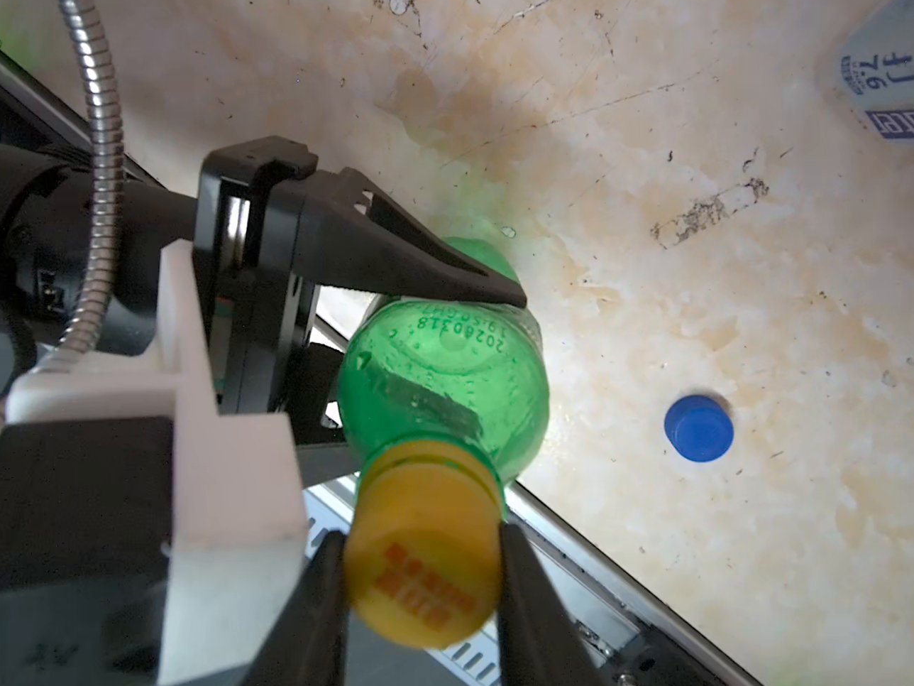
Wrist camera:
Query: Held up as a printed transparency and seen from its reverse side, which side of the yellow cap at pixel (421, 552) would the blue cap at pixel (700, 431) be on, left or right?
Result: left
Query: If this photo were printed on thin paper and viewed through the back against a light, would the yellow cap at pixel (421, 552) appear to the left or right of the blue cap at pixel (700, 431)?
Result: right
Query: If a flash went off at the camera, which object would its light reach last, the blue cap at pixel (700, 431) or the yellow cap at pixel (421, 552)?
Result: the blue cap
Query: If the yellow cap at pixel (421, 552) gets picked up only if it is not farther from the camera than the blue cap at pixel (700, 431), does the yellow cap at pixel (421, 552) get picked up?
Result: yes
